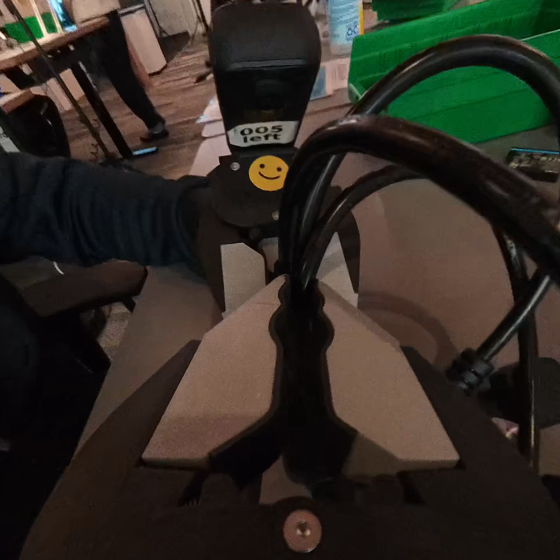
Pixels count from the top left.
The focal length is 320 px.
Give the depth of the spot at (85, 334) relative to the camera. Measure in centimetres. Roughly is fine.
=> 56 cm
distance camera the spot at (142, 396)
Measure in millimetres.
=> 77 mm
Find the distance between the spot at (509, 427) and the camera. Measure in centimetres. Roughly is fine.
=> 16 cm
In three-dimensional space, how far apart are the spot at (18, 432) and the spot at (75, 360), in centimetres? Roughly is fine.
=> 13 cm
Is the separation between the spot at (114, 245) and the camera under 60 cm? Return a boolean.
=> true
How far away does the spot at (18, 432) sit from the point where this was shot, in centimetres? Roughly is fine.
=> 30 cm
